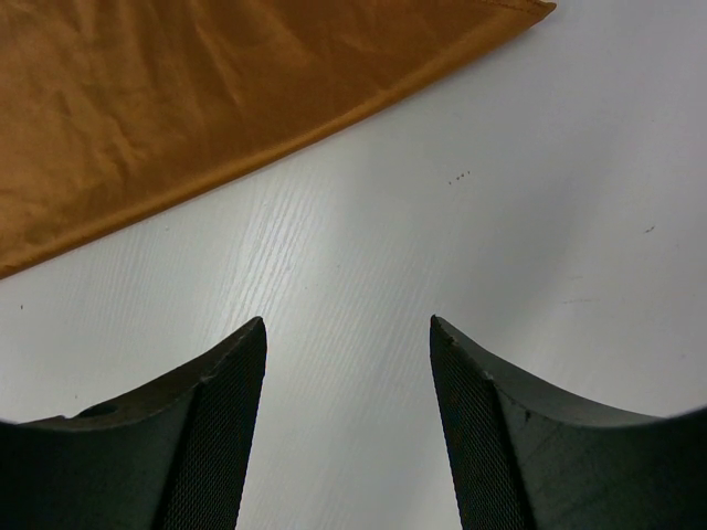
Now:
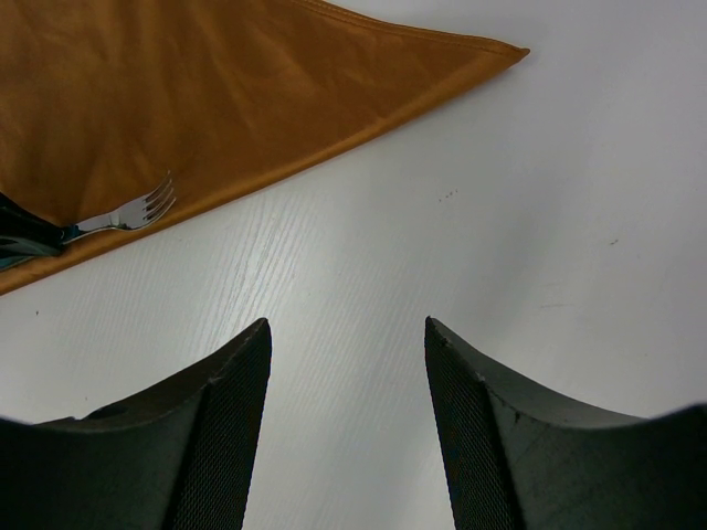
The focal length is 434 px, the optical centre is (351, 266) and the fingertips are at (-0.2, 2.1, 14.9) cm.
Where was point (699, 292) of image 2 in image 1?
out of view
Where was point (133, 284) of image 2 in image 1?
[117, 277]
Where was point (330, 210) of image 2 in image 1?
[328, 195]
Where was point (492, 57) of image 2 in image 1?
[512, 14]
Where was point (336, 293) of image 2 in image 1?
[335, 286]
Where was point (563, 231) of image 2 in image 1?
[592, 217]
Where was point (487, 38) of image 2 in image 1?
out of view
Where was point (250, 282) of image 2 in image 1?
[242, 274]
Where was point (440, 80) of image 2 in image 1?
[450, 43]
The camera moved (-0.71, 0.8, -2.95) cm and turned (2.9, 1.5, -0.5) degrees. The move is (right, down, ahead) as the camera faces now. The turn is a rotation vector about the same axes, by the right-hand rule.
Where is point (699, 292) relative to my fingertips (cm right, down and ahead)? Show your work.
Same point in image 1: out of view, so can't triangulate
Estimated depth: about 26.3 cm
Right of the camera: about 21.4 cm
Down from the camera: about 1.6 cm
Offset = (right, down, depth) - fingertips = (21.4, 1.6, 26.3) - (-0.2, 2.1, 14.9) = (21.6, -0.5, 11.4) cm
Between the fingers? no
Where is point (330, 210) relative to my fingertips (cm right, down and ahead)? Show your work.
Same point in image 1: (328, 195)
Lens distortion: small
With the camera's turn undone = (328, 195) rotated by (-2.9, -1.5, 0.5) degrees = (317, 217)
Shift in x = 317 - 330 = -13 px
Pixels from centre = 317 - 351 = -34 px
Depth = (focal length * move right - pixels from centre * move ahead) / shift = (434 * (-0.71) - (-34) * (-2.95)) / (-13) = (-308.14 - 100.3) / (-13) = -408.44 / (-13) = 31.4 cm
Right of the camera = (x - centre x) * depth / focal length = (330 - 351) * 31.4 / 434 = -1.5 cm
Down from the camera = (y - centre y) * depth / focal length = (210 - 266) * 31.4 / 434 = -4.1 cm
Offset = (right, down, depth) - fingertips = (-1.5, -4.1, 31.4) - (-0.2, 2.1, 14.9) = (-1.3, -6.2, 16.5) cm
Between the fingers? no
